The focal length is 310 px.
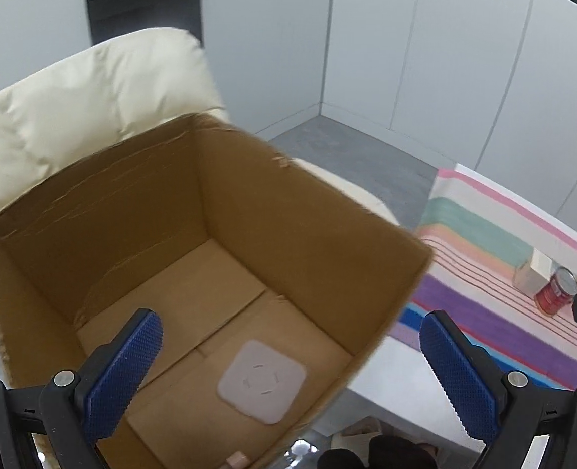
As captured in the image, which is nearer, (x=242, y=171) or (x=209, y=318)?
(x=242, y=171)

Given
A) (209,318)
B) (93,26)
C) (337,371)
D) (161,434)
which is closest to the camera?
(161,434)

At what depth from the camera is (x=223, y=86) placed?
104.7 cm

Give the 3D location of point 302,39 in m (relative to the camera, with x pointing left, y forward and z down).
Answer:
(-0.062, 1.204, -0.885)

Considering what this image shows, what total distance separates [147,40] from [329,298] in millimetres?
480

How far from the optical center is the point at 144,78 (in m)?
0.41

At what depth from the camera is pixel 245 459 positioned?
0.848ft

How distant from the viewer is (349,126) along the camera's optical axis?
62.10 inches

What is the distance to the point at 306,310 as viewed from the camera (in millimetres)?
388

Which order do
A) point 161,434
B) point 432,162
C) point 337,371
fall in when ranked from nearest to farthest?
point 161,434 → point 337,371 → point 432,162

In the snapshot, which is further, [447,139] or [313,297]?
[447,139]

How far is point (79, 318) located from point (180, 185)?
0.779 ft

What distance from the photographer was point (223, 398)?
30.7 cm

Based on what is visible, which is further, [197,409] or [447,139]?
[447,139]

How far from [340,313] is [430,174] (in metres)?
1.24

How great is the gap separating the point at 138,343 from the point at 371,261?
204mm

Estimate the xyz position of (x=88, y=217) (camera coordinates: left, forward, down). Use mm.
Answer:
(226, 296, -17)

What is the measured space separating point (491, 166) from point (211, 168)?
1308 millimetres

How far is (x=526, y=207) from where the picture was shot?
0.52 meters

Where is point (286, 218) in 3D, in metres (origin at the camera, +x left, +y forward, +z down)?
(0.002, 0.309, -0.016)

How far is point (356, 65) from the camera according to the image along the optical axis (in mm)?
1325

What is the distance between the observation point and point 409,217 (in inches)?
45.12

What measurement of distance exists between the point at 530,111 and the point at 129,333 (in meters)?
1.41
